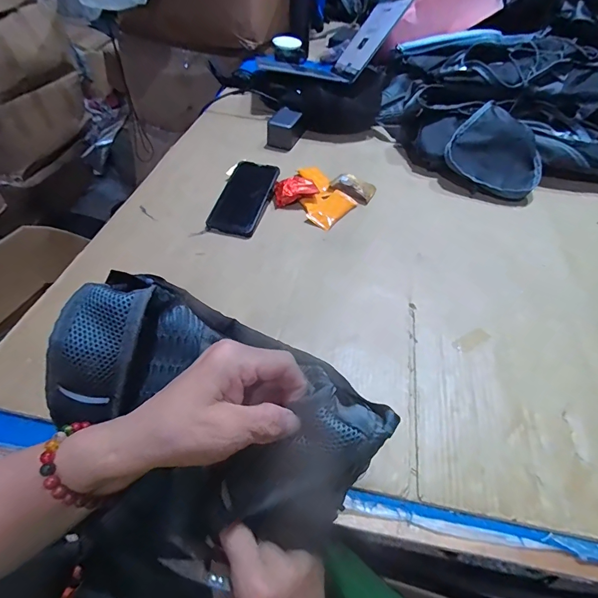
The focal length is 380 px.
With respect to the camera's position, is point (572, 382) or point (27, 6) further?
point (27, 6)

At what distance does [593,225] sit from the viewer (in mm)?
657

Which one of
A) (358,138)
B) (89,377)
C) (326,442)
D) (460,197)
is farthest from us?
(358,138)

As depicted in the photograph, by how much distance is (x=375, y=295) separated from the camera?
1.749ft

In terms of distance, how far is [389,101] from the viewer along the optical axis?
2.945ft

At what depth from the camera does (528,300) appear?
0.542m

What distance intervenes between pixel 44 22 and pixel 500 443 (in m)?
2.496

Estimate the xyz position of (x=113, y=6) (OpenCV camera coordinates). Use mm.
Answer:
(-487, -768, 1003)

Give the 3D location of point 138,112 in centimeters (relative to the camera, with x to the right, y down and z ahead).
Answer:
(-55.6, -64.7, 132.6)

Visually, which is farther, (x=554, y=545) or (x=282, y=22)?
(x=282, y=22)

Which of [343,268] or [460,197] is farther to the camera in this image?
[460,197]

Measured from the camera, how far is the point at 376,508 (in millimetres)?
352

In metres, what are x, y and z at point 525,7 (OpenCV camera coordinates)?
(0.643, -0.829, 1.088)

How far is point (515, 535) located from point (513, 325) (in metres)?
0.259

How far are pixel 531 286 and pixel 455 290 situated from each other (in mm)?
116

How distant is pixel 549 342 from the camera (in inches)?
19.06

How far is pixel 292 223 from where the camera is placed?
63.7cm

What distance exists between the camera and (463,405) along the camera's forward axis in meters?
0.421

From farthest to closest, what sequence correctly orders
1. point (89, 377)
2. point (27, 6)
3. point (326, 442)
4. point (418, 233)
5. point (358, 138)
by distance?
1. point (27, 6)
2. point (358, 138)
3. point (418, 233)
4. point (89, 377)
5. point (326, 442)

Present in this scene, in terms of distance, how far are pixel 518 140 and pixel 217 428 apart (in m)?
0.754

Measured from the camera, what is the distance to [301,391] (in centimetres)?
25.2

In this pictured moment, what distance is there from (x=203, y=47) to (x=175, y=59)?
0.340ft

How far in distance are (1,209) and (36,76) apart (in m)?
0.839
